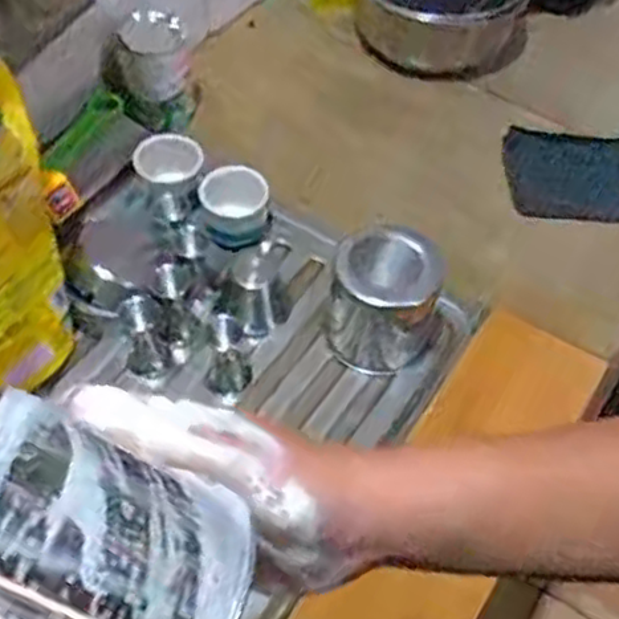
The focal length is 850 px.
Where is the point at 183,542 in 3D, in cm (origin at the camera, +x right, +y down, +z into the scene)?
(-3.9, 7.3, 26.5)

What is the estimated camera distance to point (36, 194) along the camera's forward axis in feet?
2.343

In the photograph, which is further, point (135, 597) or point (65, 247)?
point (65, 247)

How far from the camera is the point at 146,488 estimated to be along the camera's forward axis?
0.274 meters

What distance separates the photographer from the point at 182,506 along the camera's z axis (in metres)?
0.277

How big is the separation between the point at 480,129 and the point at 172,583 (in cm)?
89.1

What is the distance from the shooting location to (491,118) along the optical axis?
103.7 cm

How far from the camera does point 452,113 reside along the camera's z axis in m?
1.054

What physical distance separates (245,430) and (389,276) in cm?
41.0

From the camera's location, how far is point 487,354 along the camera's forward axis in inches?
30.35

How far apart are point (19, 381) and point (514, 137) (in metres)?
0.566

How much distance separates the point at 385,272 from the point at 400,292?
0.022 m

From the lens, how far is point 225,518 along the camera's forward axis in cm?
28.7

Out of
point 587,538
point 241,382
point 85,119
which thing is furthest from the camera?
point 85,119

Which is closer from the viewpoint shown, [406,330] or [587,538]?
[587,538]

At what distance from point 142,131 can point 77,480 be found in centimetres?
73.1

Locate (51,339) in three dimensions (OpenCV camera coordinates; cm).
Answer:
(-22.3, 2.8, 74.8)

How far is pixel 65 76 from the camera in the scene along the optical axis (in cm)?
94.1

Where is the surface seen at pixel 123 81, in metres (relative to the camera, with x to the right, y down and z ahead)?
(-0.194, -0.237, 0.913)

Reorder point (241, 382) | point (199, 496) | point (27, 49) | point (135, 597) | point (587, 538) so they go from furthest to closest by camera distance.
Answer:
1. point (241, 382)
2. point (27, 49)
3. point (587, 538)
4. point (199, 496)
5. point (135, 597)

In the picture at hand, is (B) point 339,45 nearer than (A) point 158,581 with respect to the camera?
No

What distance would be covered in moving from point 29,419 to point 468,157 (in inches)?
35.60

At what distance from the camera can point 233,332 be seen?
723 millimetres
